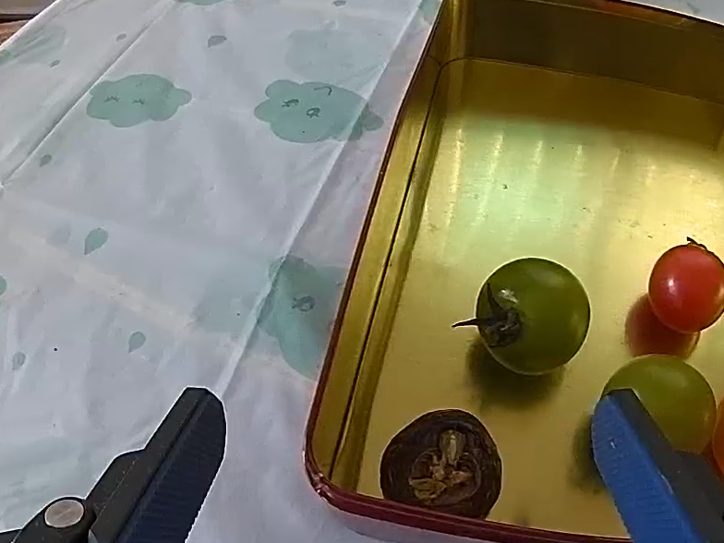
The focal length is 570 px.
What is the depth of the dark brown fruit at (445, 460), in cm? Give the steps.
Real size ~ 3.3 cm
Edge pixels: (386, 448), (502, 473)
Size in pixels = sqrt((502 - 386)**2 + (473 - 448)**2) = 119 px
Depth = focal length * real size / size in pixels = 570 * 3.3 / 119 = 15.8 cm
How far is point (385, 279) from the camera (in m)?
0.205
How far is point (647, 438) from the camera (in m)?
0.092
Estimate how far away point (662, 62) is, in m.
0.262
